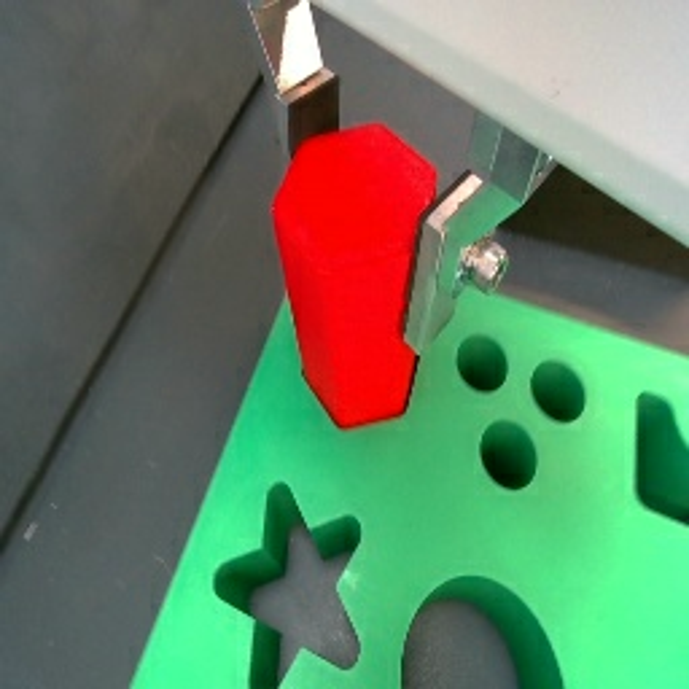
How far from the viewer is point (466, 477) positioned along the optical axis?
163mm

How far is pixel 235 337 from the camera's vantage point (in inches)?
10.06

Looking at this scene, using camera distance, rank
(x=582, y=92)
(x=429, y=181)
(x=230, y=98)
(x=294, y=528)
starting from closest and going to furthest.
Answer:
(x=582, y=92) < (x=429, y=181) < (x=294, y=528) < (x=230, y=98)

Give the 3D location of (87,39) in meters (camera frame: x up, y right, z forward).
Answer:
(0.145, -0.156, 0.261)

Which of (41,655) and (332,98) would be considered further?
(41,655)

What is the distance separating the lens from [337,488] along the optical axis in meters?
0.165

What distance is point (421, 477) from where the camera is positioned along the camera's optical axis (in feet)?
0.538

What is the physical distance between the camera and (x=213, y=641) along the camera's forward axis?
0.147 meters

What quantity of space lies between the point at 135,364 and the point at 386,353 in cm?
17.7

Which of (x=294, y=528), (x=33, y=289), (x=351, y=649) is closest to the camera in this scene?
(x=351, y=649)

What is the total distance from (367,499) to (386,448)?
0.017 m

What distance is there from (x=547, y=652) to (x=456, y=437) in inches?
2.46

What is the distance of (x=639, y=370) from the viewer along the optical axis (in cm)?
17.5

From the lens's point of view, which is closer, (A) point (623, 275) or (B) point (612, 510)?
(B) point (612, 510)

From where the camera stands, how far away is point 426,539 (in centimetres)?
15.5

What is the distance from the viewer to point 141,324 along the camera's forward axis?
0.867ft

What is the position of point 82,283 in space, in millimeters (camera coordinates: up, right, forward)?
(28, -150, 247)

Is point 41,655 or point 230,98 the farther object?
point 230,98

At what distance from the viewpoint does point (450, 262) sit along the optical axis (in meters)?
0.107

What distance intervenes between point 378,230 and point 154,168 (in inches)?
8.85

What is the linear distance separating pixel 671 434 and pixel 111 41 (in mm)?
347

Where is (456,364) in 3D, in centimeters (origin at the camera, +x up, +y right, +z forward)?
(-0.6, 5.4, 18.9)

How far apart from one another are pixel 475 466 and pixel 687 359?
99 millimetres
